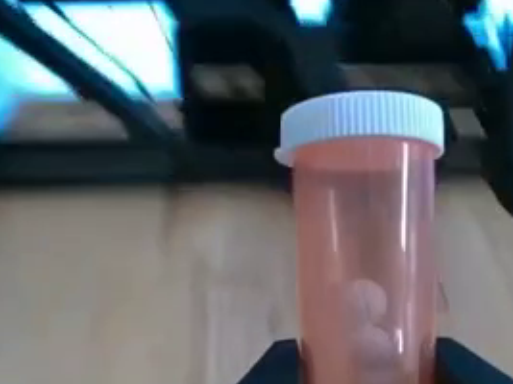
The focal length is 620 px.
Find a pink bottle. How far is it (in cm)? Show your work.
Position in the image: (362, 137)
Edge pixels: (300, 304), (435, 304)
Size in pixels = 435 − 300 = 135 px
Actual size ≈ 2.1 cm
Depth = focal length × actual size / size in pixels = 620 × 2.1 / 135 = 9.6 cm
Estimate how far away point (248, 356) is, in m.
0.45
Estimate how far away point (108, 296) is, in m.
0.48
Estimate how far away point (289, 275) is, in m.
0.51
